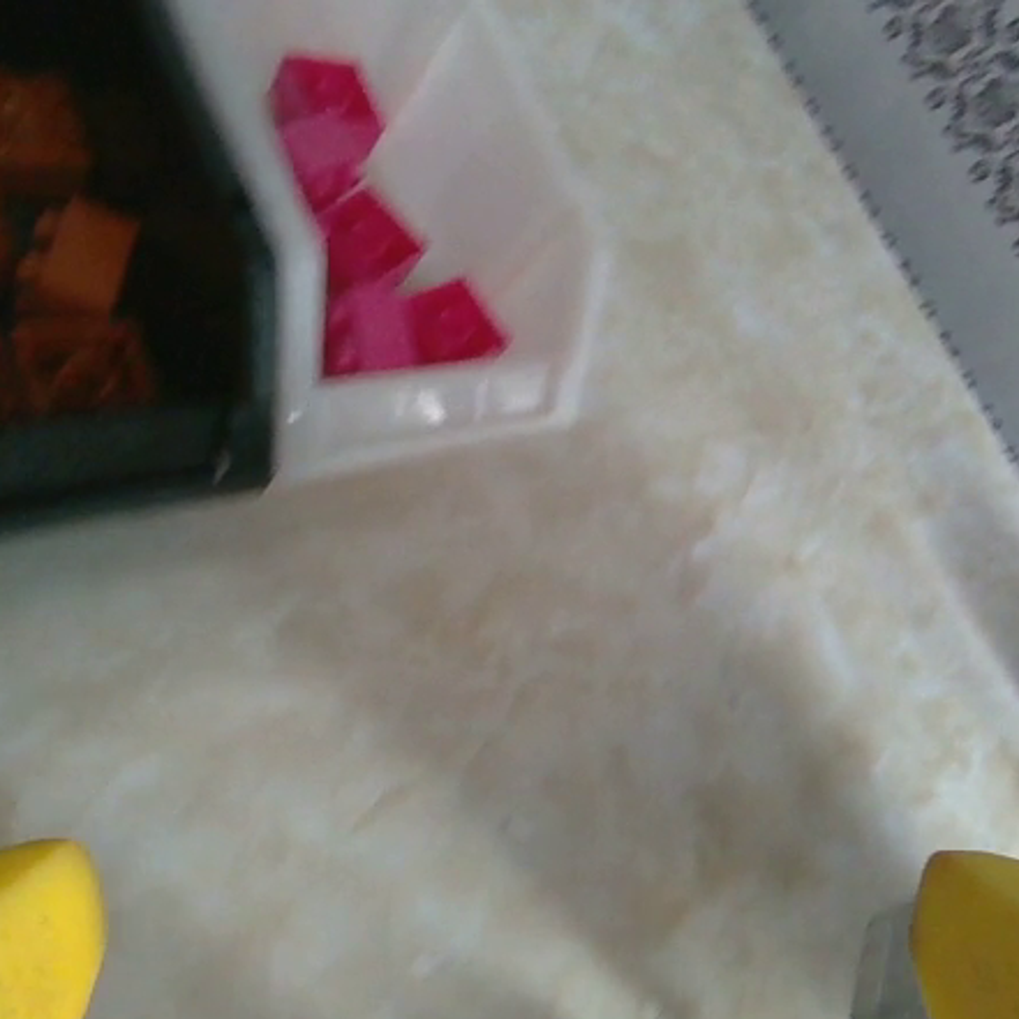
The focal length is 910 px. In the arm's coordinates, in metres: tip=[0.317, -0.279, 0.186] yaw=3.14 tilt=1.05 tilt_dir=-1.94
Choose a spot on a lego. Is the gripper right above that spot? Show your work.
Lego: at (77, 266)
Where the gripper would land: (135, 976)
Error right in the image ≈ -0.056 m
Error up in the image ≈ 0.173 m
Image right, in the arm's axes = (cos(yaw), sin(yaw)) = (cos(3.14), sin(3.14)) = (-1.000, 0.002)
Image up, in the arm's axes = (-sin(yaw), cos(yaw)) = (-0.002, -1.000)
Move = error right × image right + error up × image up = -0.056 × (-1.000, 0.002) + 0.173 × (-0.002, -1.000) = (0.056, -0.173) m
Goal = tip + move = (0.317, -0.279) + (0.056, -0.173) = (0.373, -0.452) m
Distance to move = √(0.056² + (-0.173)²) = 0.182 m
Lined up (within 0.02 m)? 0.182 ≥ 0.02, so no
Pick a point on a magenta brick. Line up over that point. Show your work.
Magenta brick: at (456, 329)
Where the gripper would land: (135, 976)
Error right in the image ≈ 0.063 m
Error up in the image ≈ 0.209 m
Image right, in the arm's axes = (cos(yaw), sin(yaw)) = (cos(3.14), sin(3.14)) = (-1.000, 0.002)
Image up, in the arm's axes = (-sin(yaw), cos(yaw)) = (-0.002, -1.000)
Move = error right × image right + error up × image up = 0.063 × (-1.000, 0.002) + 0.209 × (-0.002, -1.000) = (-0.063, -0.209) m
Goal = tip + move = (0.317, -0.279) + (-0.063, -0.209) = (0.254, -0.488) m
Distance to move = √((-0.063)² + (-0.209)²) = 0.218 m
Lined up before moving (within 0.02 m)? 0.218 ≥ 0.02, so no
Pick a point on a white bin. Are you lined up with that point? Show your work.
White bin: at (472, 167)
Where the gripper would land: (135, 976)
Error right in the image ≈ 0.056 m
Error up in the image ≈ 0.267 m
Image right, in the arm's axes = (cos(yaw), sin(yaw)) = (cos(3.14), sin(3.14)) = (-1.000, 0.002)
Image up, in the arm's axes = (-sin(yaw), cos(yaw)) = (-0.002, -1.000)
Move = error right × image right + error up × image up = 0.056 × (-1.000, 0.002) + 0.267 × (-0.002, -1.000) = (-0.057, -0.267) m
Goal = tip + move = (0.317, -0.279) + (-0.057, -0.267) = (0.260, -0.546) m
Distance to move = √((-0.057)² + (-0.267)²) = 0.273 m
Lined up (within 0.02 m)? 0.273 ≥ 0.02, so no
